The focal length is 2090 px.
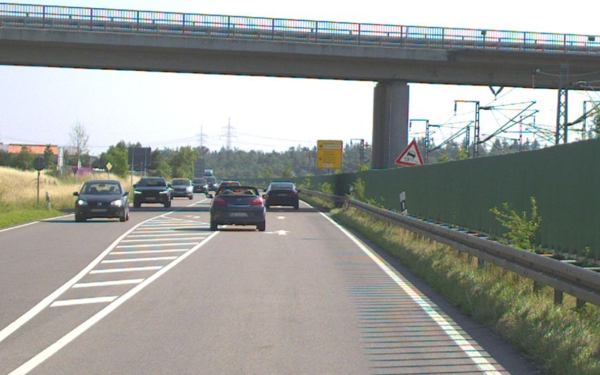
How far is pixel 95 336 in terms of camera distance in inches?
810

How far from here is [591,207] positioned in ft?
72.6

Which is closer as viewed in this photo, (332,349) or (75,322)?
(332,349)

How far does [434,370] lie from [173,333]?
14.2ft

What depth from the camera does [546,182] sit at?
26.8 metres

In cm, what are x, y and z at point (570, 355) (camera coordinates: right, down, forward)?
(233, 144, 1798)

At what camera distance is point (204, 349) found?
755 inches

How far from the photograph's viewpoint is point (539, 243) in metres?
25.5

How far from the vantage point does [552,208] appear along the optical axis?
2588 cm

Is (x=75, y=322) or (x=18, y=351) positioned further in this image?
(x=75, y=322)

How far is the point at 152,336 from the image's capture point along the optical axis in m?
20.7

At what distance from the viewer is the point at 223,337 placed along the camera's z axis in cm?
2077

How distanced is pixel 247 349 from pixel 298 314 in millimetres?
5013

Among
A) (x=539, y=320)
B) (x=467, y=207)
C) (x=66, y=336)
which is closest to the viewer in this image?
(x=66, y=336)

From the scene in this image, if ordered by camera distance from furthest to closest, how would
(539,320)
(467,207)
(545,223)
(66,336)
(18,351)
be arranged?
(467,207) > (545,223) > (539,320) > (66,336) > (18,351)

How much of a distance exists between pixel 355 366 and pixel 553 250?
8.27 m

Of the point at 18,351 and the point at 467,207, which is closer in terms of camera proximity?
the point at 18,351

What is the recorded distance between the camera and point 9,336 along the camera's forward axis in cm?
2055

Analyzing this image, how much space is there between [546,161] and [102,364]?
10.7 meters

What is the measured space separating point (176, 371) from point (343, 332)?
173 inches

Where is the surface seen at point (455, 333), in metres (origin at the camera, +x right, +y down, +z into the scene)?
(1.59, 1.48, 21.37)

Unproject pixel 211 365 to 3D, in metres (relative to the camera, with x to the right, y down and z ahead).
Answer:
(-0.74, 1.49, 17.62)

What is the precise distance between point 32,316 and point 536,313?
18.4 ft
